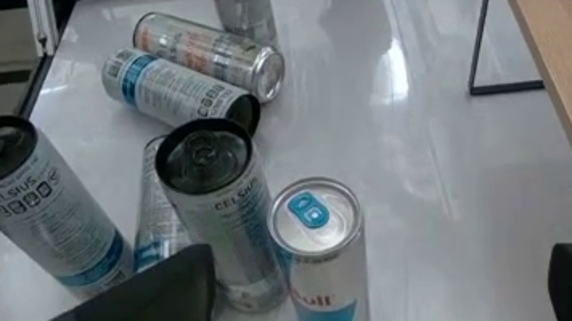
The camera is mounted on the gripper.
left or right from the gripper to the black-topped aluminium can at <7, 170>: Left.
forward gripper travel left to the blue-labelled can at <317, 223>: 6 inches.
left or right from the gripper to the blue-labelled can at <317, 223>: Left.
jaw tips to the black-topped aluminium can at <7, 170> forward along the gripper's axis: 7 inches.
